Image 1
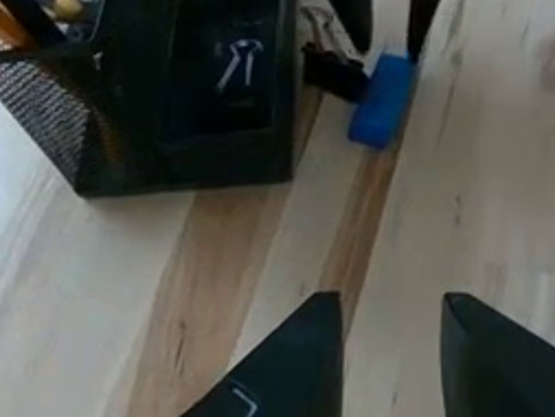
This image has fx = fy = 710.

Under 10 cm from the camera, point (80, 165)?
no
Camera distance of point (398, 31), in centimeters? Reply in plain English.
The camera is separated from point (398, 31) by 36.4 cm.
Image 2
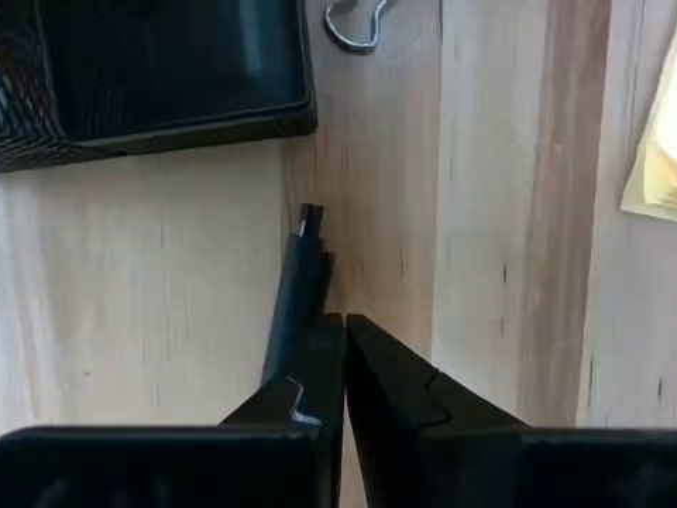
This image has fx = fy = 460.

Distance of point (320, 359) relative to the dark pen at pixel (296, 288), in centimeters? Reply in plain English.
The vector from the dark pen at pixel (296, 288) to point (320, 359) has a length of 4.8 cm.
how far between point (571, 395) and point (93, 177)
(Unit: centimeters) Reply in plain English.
The straight-line distance between point (571, 395) and point (93, 177) is 15.4 cm.
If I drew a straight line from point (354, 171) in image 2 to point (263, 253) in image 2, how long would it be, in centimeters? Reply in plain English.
In the real scene, point (354, 171) in image 2 and point (263, 253) in image 2 are separated by 3.5 cm, point to point.
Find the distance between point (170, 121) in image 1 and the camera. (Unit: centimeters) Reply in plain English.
The scene depth at point (170, 121) in image 1 is 33.2 cm.
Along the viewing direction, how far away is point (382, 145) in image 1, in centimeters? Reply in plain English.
Point (382, 145) in image 1 lies at roughly 32.8 cm from the camera.
